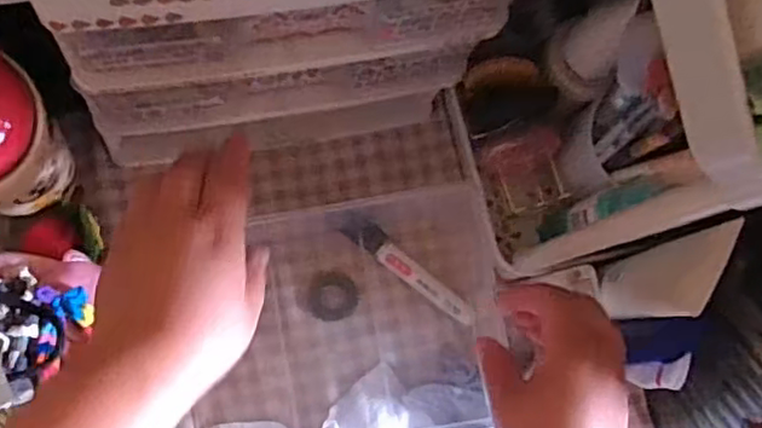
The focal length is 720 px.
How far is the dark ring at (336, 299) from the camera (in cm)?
51.9
